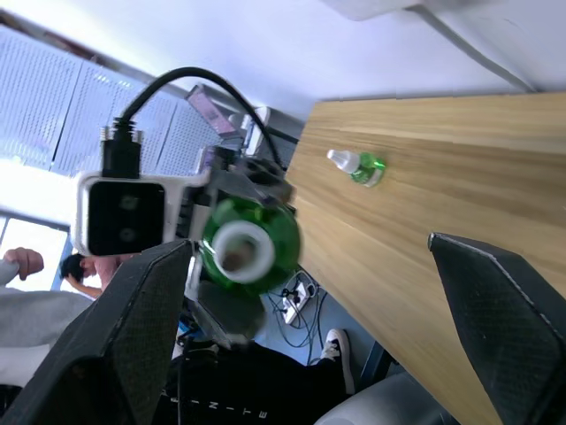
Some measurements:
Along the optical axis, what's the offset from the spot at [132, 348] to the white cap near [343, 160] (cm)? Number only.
40.6
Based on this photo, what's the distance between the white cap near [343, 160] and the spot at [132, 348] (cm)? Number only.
43.1
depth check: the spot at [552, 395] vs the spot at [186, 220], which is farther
spot at [186, 220]
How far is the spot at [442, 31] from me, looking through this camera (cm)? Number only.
30.6
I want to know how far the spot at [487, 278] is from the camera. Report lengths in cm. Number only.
7.6
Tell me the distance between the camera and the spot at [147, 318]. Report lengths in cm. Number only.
7.1
